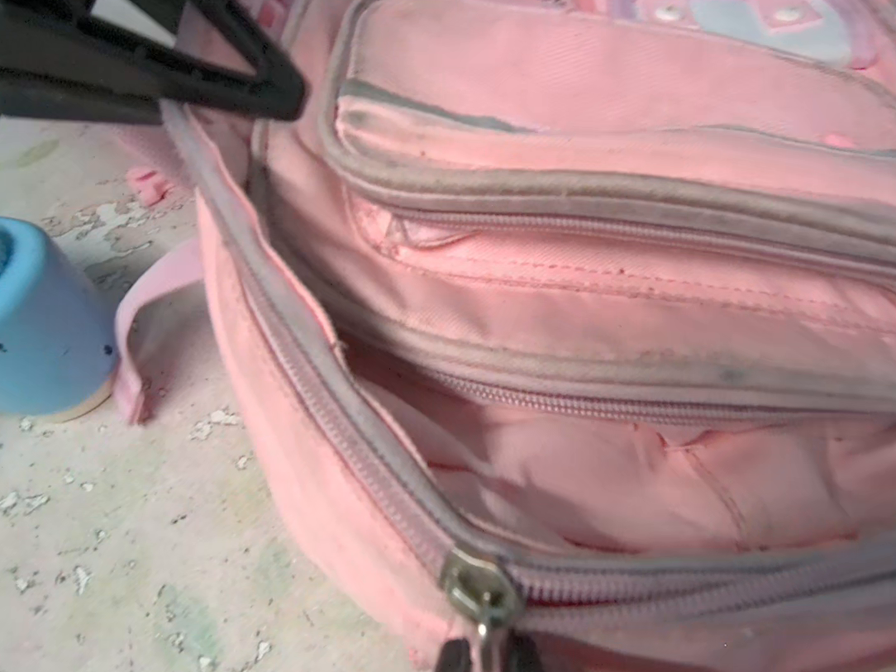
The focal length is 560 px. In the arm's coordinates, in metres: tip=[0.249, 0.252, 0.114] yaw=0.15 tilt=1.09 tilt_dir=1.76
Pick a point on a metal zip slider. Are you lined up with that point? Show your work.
Metal zip slider: at (482, 591)
Going straight down, the gripper lands at: (476, 667)
Error right in the picture ≈ 0.002 m
Error up in the picture ≈ 0.008 m
Picture right, in the arm's axes = (cos(yaw), sin(yaw)) = (cos(0.15), sin(0.15)) = (0.989, 0.149)
Picture up, in the arm's axes = (-sin(yaw), cos(yaw)) = (-0.149, 0.989)
Move = error right × picture right + error up × picture up = 0.002 × (0.989, 0.149) + 0.008 × (-0.149, 0.989) = (0.001, 0.008) m
New position = tip + move = (0.249, 0.252) + (0.001, 0.008) = (0.250, 0.260) m
Distance to move = √(0.001² + 0.008²) = 0.008 m
Lined up (within 0.02 m)? 0.008 < 0.02, so yes
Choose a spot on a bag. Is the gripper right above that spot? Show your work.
Bag: at (647, 268)
Going straight down, the gripper lands at: (476, 667)
Error right in the picture ≈ 0.046 m
Error up in the picture ≈ 0.093 m
Picture right, in the arm's axes = (cos(yaw), sin(yaw)) = (cos(0.15), sin(0.15)) = (0.989, 0.149)
Picture up, in the arm's axes = (-sin(yaw), cos(yaw)) = (-0.149, 0.989)
Move = error right × picture right + error up × picture up = 0.046 × (0.989, 0.149) + 0.093 × (-0.149, 0.989) = (0.032, 0.099) m
New position = tip + move = (0.249, 0.252) + (0.032, 0.099) = (0.281, 0.351) m
Distance to move = √(0.032² + 0.099²) = 0.104 m
Lined up (within 0.02 m)? 0.104 ≥ 0.02, so no
